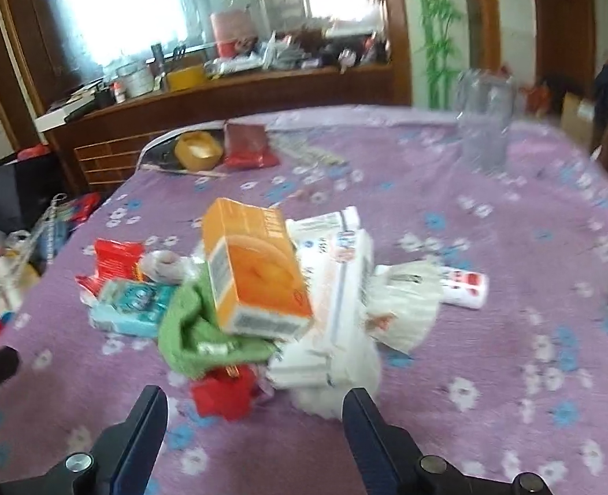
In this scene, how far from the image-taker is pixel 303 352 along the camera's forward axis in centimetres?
18.9

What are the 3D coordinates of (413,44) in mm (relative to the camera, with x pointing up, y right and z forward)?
(599, 336, 887)

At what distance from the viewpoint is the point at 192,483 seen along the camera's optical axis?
7.17 inches

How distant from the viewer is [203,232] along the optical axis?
0.776 feet

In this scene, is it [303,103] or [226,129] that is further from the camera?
[303,103]

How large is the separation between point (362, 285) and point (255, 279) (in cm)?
6.8

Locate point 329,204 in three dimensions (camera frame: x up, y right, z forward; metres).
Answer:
(0.054, 0.032, 0.437)

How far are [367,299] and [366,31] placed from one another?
2.905 ft

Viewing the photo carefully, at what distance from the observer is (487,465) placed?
0.571 feet

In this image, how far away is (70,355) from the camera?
0.898 feet

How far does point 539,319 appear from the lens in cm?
26.5

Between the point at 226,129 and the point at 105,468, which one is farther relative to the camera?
the point at 226,129

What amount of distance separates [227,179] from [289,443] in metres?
0.413

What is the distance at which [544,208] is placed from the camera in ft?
1.334

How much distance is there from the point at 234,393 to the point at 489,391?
0.181 m

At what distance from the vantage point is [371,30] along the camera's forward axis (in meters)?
0.825

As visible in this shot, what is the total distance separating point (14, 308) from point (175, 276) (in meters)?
0.746

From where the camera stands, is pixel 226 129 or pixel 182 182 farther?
pixel 226 129

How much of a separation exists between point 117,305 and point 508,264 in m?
0.386

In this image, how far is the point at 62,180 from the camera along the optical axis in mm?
1155

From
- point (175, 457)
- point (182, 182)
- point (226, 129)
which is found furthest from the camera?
point (226, 129)

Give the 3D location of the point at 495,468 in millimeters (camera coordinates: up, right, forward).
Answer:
(-133, 130, 171)

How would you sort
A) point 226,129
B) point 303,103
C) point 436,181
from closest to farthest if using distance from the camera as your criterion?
point 436,181 < point 226,129 < point 303,103
